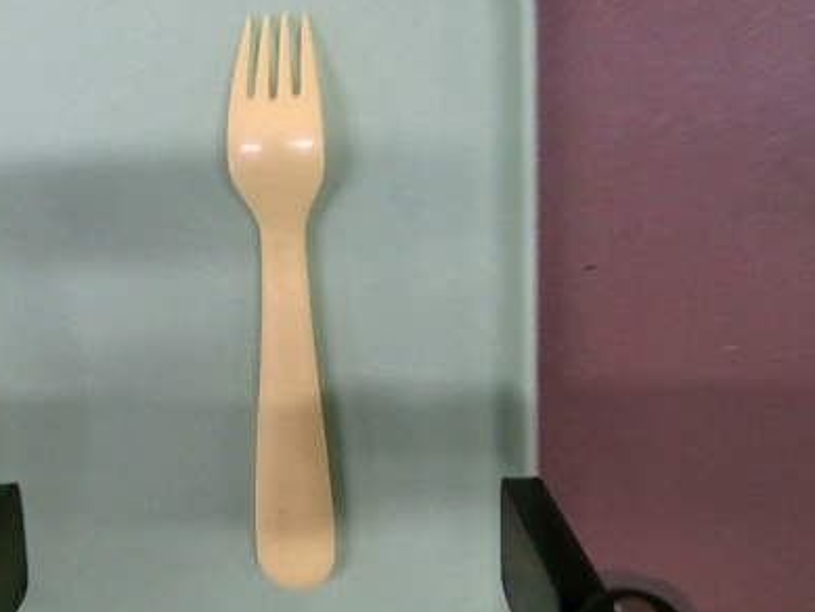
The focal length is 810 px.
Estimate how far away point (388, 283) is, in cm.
21.9
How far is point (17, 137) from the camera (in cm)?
23.2
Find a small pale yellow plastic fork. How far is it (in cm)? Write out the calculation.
Pixel: (285, 302)
Endpoints: (272, 16), (288, 585)
Span in pixels = √((288 - 272)² + (585 - 16)²) = 569 px
Real span ≈ 15.6 cm
Distance = focal length · real span / span in pixels = 810 · 15.6 / 569 = 22.2 cm
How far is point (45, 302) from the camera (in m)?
0.235
